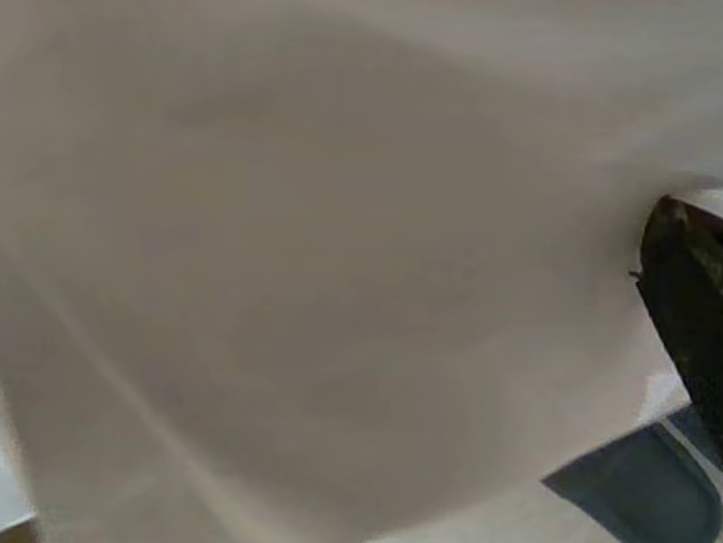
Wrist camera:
<question>So how far is point [665, 530] from point [625, 504]? Report lengths in mm. A rough figure will do. Answer in a sentence.</question>
<answer>I get 50 mm.</answer>
<question>Please give distance of point [659, 526] from point [665, 453]. Report lengths in mm. A rough figure will do. Tell me briefly.</question>
<answer>Around 64 mm, point to point.</answer>
<question>camera to point [665, 530] distance pls
Report lengths in mm. A rough figure will do. Tell me briefly.</question>
<answer>About 740 mm.</answer>
<question>What's the depth to point [625, 504]? Report lengths in mm. A rough figure will do. Tell me briefly.</question>
<answer>719 mm or so.</answer>
<question>How far does point [659, 526] lie from the point of view of this shot? Report lengths in mm. A rough figure will do. Tell me briefly.</question>
<answer>736 mm, roughly.</answer>
